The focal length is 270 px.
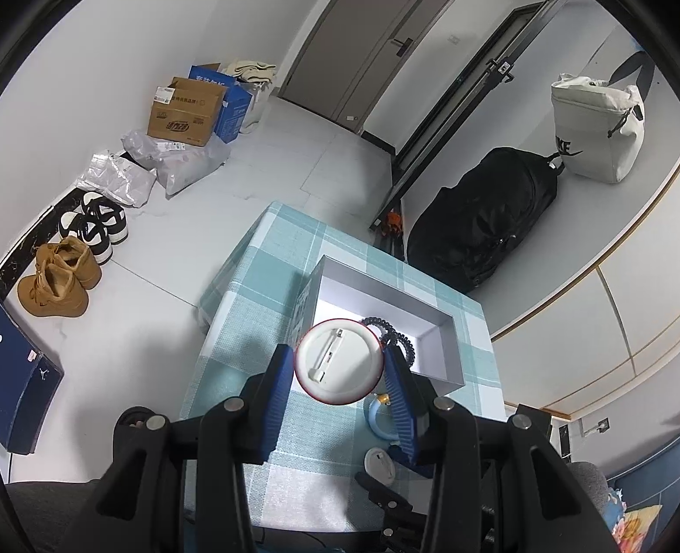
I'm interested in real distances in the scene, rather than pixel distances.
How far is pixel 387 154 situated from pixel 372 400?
2467 millimetres

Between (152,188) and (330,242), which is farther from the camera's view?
(152,188)

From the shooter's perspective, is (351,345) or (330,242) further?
(330,242)

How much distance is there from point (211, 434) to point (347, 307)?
25.8cm

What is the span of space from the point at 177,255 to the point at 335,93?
210.2 cm

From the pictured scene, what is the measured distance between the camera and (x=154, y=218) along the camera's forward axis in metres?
0.723

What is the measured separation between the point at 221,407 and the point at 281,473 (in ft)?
0.506

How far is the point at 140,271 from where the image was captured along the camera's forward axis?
1.991ft

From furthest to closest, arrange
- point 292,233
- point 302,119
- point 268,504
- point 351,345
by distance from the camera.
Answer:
point 302,119 > point 292,233 > point 268,504 > point 351,345

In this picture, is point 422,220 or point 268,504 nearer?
point 268,504

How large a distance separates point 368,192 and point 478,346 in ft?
4.311

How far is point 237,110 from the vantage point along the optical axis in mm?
1030

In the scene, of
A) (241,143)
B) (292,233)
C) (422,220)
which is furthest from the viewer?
(241,143)

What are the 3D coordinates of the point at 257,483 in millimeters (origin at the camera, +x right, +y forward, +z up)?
(-64, 154, -159)

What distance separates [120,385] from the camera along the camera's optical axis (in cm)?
42.2

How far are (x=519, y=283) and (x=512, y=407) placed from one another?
0.713 meters

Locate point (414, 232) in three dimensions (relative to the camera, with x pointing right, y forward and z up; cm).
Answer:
(22.2, 77.9, 13.2)

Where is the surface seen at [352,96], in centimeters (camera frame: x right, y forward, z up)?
(11.7, 201.5, 161.4)

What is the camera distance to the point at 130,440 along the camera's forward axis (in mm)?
48

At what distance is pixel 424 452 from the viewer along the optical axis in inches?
2.36

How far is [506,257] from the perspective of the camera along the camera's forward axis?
58.8cm

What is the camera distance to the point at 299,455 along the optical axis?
0.186 metres

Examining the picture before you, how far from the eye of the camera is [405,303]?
302 millimetres
